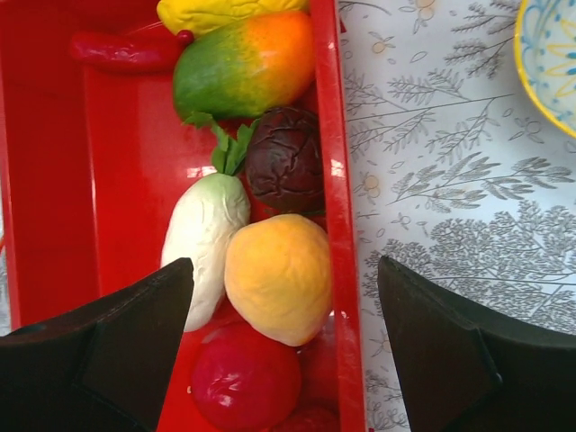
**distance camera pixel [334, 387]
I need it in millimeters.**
Approximately 267 millimeters.

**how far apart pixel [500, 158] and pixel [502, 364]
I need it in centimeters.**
Estimated: 20 centimeters.

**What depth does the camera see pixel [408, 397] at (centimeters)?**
11 centimeters or so.

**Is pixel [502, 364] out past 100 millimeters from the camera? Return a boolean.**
false

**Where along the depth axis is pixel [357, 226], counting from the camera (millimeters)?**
I'd estimate 262 millimeters.

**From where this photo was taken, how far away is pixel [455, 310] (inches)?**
That's 3 inches.

